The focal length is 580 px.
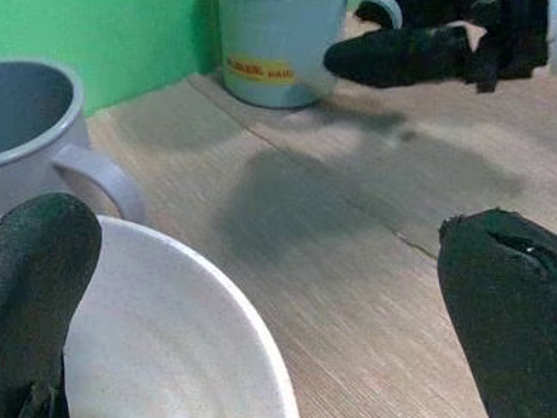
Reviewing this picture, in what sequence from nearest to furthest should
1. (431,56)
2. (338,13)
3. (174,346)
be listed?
(174,346), (431,56), (338,13)

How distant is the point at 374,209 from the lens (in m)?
0.31

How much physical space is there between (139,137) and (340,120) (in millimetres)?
126

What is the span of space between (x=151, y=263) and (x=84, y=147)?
7.9cm

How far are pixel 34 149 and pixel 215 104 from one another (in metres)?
0.19

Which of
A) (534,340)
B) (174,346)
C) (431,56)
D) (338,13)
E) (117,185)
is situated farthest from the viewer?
(338,13)

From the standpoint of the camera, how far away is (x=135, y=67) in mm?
373

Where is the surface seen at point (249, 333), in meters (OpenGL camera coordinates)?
(-0.008, -0.034, -0.158)

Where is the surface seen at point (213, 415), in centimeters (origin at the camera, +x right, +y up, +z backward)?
(-1.9, -5.9, -16.7)

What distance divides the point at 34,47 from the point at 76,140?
12.7 centimetres

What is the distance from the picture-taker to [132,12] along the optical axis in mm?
348

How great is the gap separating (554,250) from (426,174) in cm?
25.9

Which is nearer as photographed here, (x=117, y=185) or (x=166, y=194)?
(x=117, y=185)

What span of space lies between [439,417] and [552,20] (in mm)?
173

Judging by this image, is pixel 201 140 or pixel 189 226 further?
pixel 201 140

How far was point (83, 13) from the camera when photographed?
1.069 feet

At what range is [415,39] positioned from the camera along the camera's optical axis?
294 mm

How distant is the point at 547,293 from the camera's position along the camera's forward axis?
0.249 feet

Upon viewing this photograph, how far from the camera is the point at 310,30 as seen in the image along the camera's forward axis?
1.113 ft

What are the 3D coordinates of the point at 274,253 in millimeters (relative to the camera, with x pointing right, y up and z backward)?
(-2, -22, -287)

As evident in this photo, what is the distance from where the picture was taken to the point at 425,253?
11.40 inches

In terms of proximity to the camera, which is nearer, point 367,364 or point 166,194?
point 367,364

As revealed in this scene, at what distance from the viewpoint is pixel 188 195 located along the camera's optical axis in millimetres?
317
